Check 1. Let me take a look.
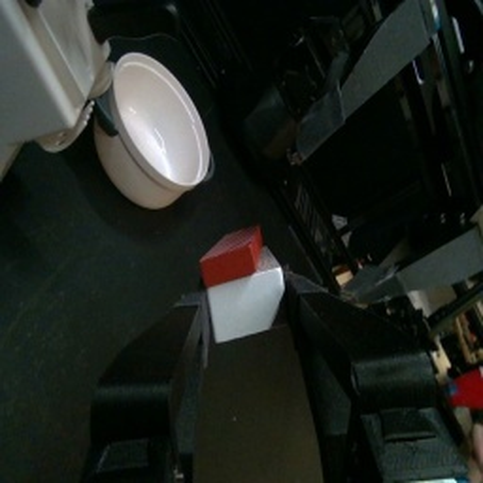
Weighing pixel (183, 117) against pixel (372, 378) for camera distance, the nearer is pixel (372, 378).
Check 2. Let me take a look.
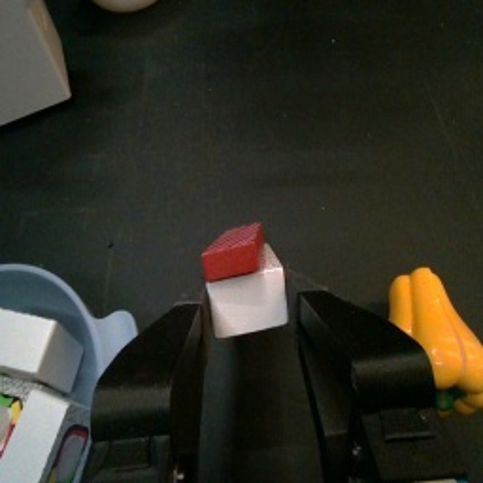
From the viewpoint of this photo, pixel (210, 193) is 22.6 centimeters away.
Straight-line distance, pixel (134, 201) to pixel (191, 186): 4.4 centimeters.
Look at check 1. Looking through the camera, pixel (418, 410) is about 7.2 centimeters away.
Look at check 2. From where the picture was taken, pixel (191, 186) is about 22.9 centimeters away.
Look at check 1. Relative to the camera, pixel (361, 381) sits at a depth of 7.1 centimeters.
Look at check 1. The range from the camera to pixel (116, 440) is 6.9 centimeters.
